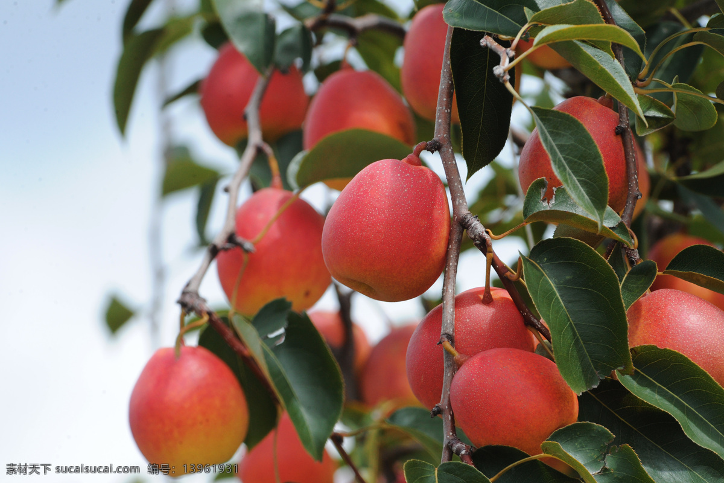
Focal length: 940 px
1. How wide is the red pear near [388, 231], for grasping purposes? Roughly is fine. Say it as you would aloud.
six centimetres
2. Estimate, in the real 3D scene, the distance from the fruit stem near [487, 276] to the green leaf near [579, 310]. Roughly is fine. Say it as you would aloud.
five centimetres
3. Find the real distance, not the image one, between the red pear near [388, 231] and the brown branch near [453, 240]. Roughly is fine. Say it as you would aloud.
three centimetres
